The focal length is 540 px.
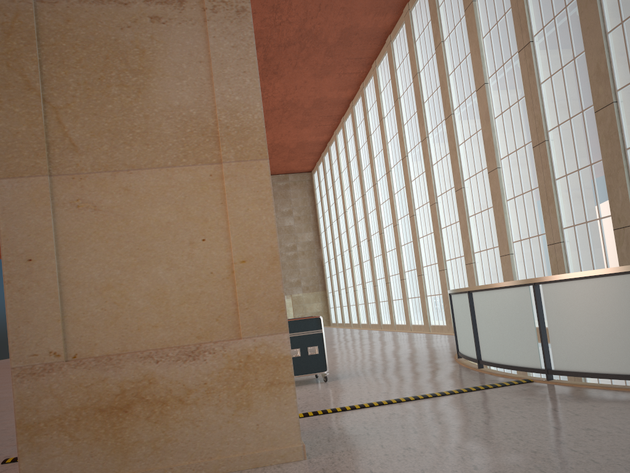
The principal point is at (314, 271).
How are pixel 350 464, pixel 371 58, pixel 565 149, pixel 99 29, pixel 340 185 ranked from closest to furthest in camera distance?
pixel 350 464, pixel 99 29, pixel 565 149, pixel 371 58, pixel 340 185

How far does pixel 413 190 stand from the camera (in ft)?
104

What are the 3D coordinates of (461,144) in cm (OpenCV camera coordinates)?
(670, -586, 2498)

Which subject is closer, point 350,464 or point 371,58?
point 350,464

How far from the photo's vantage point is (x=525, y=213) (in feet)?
67.2

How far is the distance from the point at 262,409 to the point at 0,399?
15716 millimetres

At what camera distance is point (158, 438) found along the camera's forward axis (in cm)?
601

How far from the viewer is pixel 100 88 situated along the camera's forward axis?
20.6 feet

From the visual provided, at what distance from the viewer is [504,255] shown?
21990 mm

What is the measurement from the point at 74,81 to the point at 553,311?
25.5ft

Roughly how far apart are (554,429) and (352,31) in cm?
2971

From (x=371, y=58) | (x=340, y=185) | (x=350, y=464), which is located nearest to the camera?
(x=350, y=464)

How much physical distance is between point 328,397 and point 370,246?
31458 millimetres

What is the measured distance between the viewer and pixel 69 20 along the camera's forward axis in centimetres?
629

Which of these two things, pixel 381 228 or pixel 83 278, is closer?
pixel 83 278

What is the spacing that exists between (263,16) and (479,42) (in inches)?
480

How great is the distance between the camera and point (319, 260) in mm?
61514

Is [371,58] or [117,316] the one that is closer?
[117,316]

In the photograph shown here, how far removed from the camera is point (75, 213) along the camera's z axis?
6.11 metres

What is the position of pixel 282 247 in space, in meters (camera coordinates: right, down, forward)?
(-3.68, -2.79, 60.95)

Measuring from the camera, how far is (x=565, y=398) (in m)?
7.79

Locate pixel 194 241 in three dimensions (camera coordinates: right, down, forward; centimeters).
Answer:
(-139, -36, 629)

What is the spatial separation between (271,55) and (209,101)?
2891 cm
